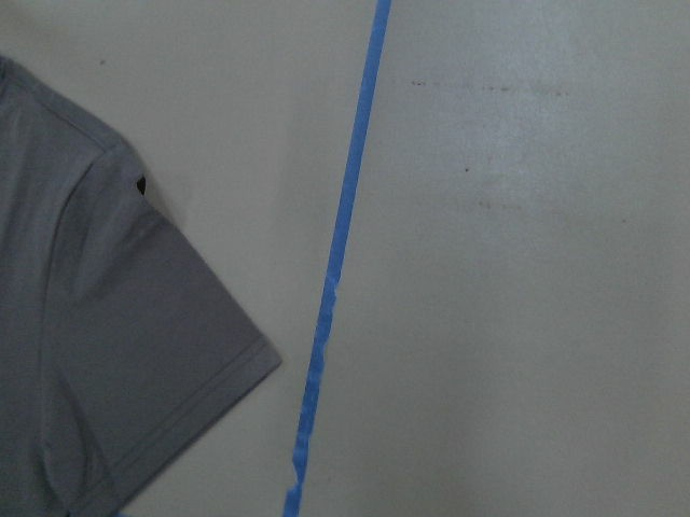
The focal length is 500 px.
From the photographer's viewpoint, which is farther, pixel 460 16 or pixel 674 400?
pixel 460 16

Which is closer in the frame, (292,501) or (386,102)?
(292,501)

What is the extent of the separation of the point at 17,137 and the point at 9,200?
52mm

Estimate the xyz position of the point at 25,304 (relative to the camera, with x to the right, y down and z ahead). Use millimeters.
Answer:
(-235, 35, 364)

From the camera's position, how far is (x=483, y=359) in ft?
1.009

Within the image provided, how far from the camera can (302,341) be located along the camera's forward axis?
0.329 m

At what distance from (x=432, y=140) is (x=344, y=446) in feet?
0.682

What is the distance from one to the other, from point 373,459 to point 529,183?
0.200 m

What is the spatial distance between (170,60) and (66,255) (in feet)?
0.547

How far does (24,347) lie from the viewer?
35.7 centimetres

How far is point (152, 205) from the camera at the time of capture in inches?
14.30

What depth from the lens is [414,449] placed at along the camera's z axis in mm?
306

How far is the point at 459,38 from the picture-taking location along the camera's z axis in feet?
1.131

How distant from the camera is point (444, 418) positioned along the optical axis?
30.6 centimetres

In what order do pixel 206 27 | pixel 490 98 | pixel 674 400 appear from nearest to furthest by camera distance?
1. pixel 674 400
2. pixel 490 98
3. pixel 206 27

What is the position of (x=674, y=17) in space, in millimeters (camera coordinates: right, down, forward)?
(213, -156, 322)

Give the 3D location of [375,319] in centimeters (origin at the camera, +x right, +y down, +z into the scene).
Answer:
(1.9, 4.1, 32.3)

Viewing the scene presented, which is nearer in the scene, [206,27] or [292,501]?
[292,501]

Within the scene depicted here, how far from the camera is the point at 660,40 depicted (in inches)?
12.64

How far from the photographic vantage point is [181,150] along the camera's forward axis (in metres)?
0.368

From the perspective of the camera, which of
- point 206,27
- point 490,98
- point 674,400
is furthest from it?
point 206,27

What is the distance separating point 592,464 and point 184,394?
25.7cm

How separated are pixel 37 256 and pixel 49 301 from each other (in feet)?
0.118
